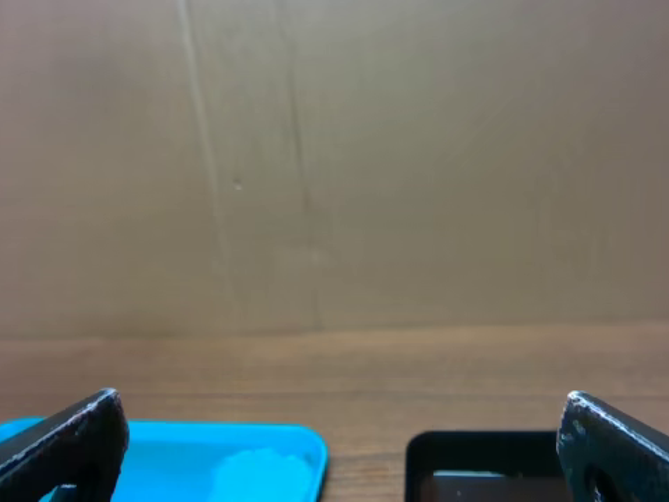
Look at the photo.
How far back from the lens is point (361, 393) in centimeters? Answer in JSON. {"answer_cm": 52.2}
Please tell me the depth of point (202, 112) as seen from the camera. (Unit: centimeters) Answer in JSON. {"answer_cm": 63.3}
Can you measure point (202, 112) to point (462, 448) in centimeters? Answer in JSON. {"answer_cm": 52.8}
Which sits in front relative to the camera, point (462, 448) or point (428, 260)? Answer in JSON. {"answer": "point (462, 448)"}
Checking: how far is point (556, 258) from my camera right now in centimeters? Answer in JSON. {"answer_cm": 59.8}
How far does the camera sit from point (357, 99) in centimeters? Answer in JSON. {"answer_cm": 58.8}
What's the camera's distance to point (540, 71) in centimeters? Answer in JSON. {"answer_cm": 53.9}
